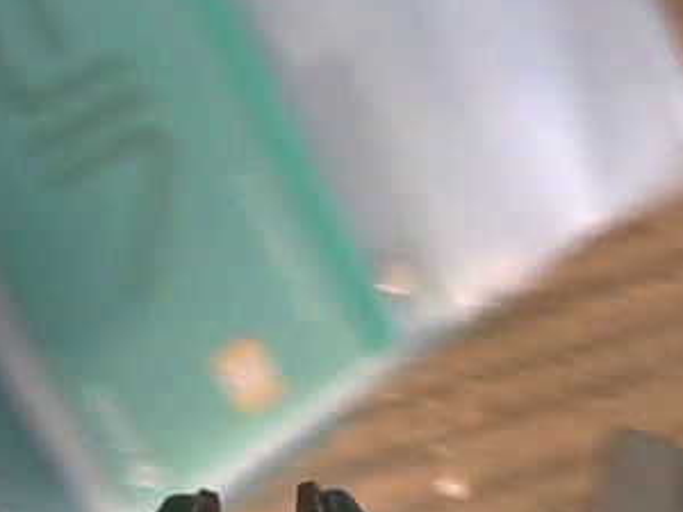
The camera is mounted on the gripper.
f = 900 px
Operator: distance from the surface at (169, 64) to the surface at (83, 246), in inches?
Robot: About 1.2 inches.
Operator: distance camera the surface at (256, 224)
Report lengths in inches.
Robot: 5.5 inches, roughly.
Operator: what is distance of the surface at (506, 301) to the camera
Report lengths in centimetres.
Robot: 18.1 centimetres.
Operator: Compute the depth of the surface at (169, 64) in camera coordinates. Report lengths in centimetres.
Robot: Around 13.3 centimetres.
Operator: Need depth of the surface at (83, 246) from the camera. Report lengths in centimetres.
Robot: Roughly 12.9 centimetres.
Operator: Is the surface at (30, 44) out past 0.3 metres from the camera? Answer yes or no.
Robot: no
